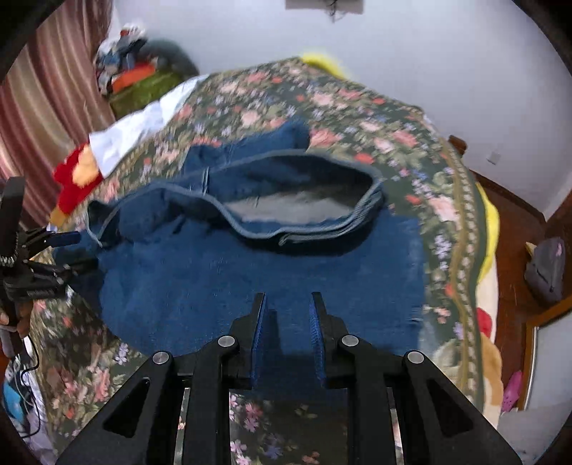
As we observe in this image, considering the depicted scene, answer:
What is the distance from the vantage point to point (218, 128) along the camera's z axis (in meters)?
0.423

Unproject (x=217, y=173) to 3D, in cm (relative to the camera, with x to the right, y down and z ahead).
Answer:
(-6.8, -6.6, 19.9)

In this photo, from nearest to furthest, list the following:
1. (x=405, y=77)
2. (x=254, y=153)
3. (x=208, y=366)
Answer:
(x=208, y=366), (x=254, y=153), (x=405, y=77)

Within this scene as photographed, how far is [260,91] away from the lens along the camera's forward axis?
0.447 m

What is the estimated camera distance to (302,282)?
0.151 meters

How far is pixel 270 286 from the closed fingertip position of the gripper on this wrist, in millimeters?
25

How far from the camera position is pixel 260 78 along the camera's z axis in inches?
18.31

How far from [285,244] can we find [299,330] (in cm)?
6.4

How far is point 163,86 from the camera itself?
3.479 feet

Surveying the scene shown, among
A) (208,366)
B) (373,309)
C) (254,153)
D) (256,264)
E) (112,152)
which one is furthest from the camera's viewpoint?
(112,152)

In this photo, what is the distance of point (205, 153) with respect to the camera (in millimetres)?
292

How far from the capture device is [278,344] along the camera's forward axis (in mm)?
127

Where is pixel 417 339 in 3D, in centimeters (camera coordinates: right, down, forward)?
(9.8, 7.5, 13.3)

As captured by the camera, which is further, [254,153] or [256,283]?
[254,153]

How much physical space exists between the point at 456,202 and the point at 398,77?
1.106m

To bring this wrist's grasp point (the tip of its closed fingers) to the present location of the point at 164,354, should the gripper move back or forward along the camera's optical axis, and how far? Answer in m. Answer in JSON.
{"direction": "back", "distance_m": 0.065}

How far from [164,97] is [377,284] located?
0.842 meters

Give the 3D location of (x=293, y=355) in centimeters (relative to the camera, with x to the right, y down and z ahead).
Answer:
(0.3, 7.1, 12.4)

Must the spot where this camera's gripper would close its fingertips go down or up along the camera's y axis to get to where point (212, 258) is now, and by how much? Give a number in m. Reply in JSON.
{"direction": "up", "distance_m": 0.023}

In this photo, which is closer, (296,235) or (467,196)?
(296,235)

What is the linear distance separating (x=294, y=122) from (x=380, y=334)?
236 mm

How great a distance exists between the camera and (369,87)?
0.977 m

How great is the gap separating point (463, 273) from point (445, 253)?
0.043m

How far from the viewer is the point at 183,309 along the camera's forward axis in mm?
143

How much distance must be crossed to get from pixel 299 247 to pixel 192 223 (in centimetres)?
9.9

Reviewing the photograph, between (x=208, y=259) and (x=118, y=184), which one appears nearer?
(x=208, y=259)

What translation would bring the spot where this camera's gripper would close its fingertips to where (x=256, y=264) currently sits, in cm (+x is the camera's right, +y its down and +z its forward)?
(-2.5, -1.9, 3.1)
